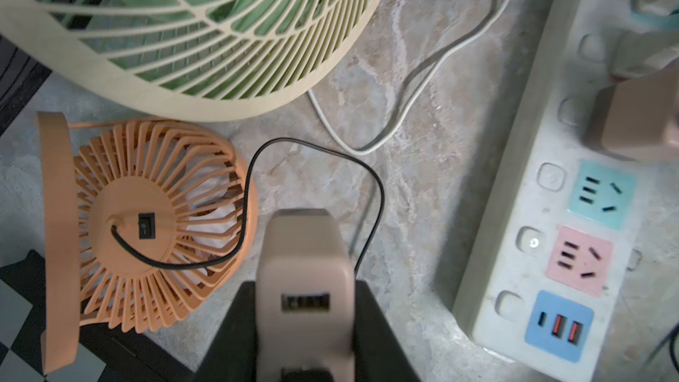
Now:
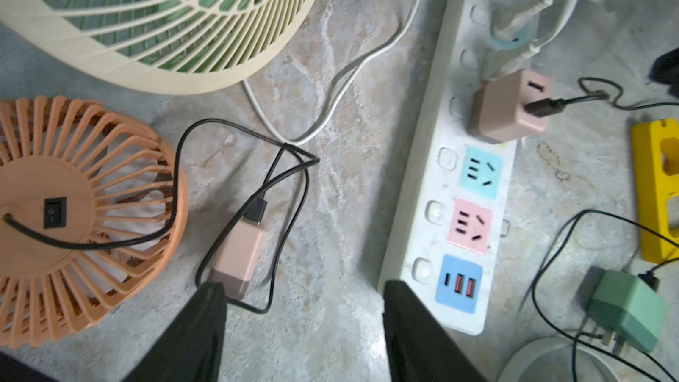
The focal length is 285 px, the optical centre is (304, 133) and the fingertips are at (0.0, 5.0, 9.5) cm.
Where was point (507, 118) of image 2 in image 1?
[650, 134]
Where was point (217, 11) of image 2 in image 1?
[274, 36]
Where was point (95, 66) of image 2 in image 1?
[166, 109]
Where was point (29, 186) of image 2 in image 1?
[127, 202]
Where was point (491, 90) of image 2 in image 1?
[625, 92]
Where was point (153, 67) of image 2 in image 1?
[217, 100]
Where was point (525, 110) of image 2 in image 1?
out of view
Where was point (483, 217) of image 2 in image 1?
[599, 251]
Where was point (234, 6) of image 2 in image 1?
[291, 26]
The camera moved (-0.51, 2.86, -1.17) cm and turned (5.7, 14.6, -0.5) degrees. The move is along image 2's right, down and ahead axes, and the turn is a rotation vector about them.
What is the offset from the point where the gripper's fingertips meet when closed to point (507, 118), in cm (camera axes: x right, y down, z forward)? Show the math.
In image 1: (650, 134)
Lens distortion: small
Without the rotation = (650, 134) rotated by (-5.7, -14.6, 0.5) degrees = (511, 161)
Parallax in y = 161 − 118 = 43 px
Pixels from centre = 161 − 133 = 28 px
Depth = (focal length × move down − pixels from centre × move ahead) ÷ parallax = (285 × 2.86 − 28 × (-1.17)) ÷ 43 = (815.1 − (-32.76)) ÷ 43 = 847.86 ÷ 43 = 19.7 cm
Right of the camera = (x − centre x) × depth ÷ focal length = (507 − 304) × 19.7 ÷ 285 = 14.0 cm
Down from the camera = (y − centre y) × depth ÷ focal length = (118 − 133) × 19.7 ÷ 285 = -1.0 cm
Offset = (right, down, depth) − fingertips = (14.0, -1.0, 19.7) − (0.0, 5.0, 9.5) = (14.0, -6.0, 10.2) cm
Between the fingers? no
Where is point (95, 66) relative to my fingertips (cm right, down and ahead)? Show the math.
In image 1: (166, 109)
Lens distortion: small
Without the rotation = (166, 109) rotated by (-5.7, -14.6, 0.5) degrees = (62, 134)
Parallax in y = 134 − 66 = 68 px
Pixels from centre = 134 − 133 = 1 px
Depth = (focal length × move down − pixels from centre × move ahead) ÷ parallax = (285 × 2.86 − 1 × (-1.17)) ÷ 68 = (815.1 − (-1.17)) ÷ 68 = 816.27 ÷ 68 = 12.0 cm
Right of the camera ≈ -8.8 cm
Down from the camera ≈ -2.6 cm
Offset = (right, down, depth) − fingertips = (-8.8, -2.6, 12.0) − (0.0, 5.0, 9.5) = (-8.8, -7.6, 2.5) cm
Between the fingers? no
